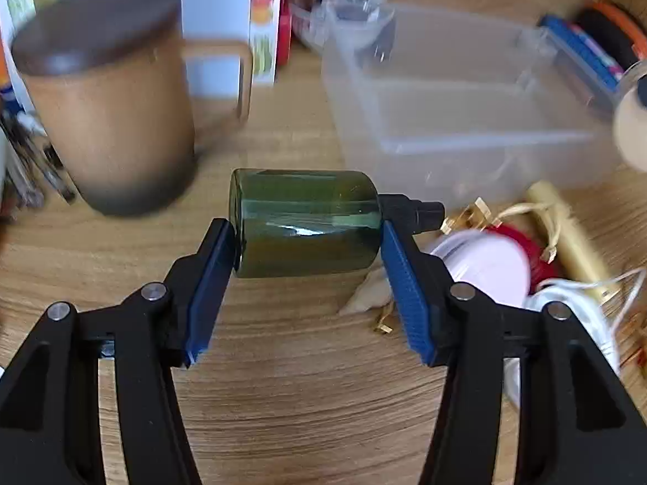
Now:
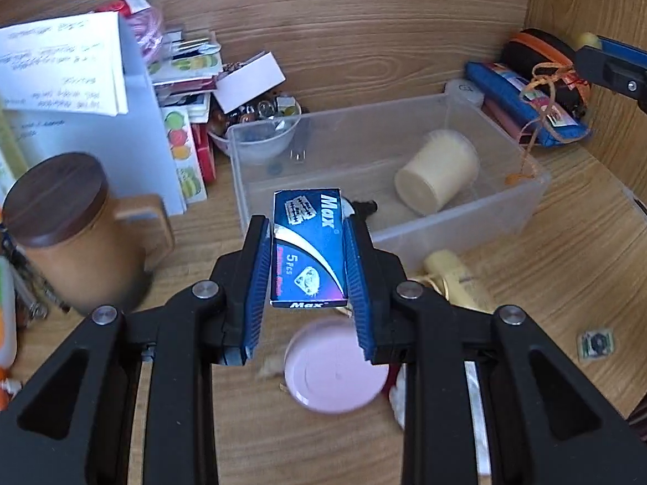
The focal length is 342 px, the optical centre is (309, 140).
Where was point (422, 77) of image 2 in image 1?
[502, 16]
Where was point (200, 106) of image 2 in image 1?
out of view
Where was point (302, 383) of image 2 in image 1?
hidden
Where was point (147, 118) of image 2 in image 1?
out of view
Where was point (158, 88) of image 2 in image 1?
out of view
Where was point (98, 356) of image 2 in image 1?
on the gripper
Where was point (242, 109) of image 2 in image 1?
out of view
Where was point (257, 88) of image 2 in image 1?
out of view
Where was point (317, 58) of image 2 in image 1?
out of view
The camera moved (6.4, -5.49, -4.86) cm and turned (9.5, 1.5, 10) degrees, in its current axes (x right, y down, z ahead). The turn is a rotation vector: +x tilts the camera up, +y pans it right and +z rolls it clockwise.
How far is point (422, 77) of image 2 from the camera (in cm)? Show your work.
Match in image 1: (502, 16)
Lens distortion: too large to triangulate
Depth ~ 48.2 cm
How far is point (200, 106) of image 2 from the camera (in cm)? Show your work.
Match in image 1: out of view, so can't triangulate
Depth ~ 30.0 cm
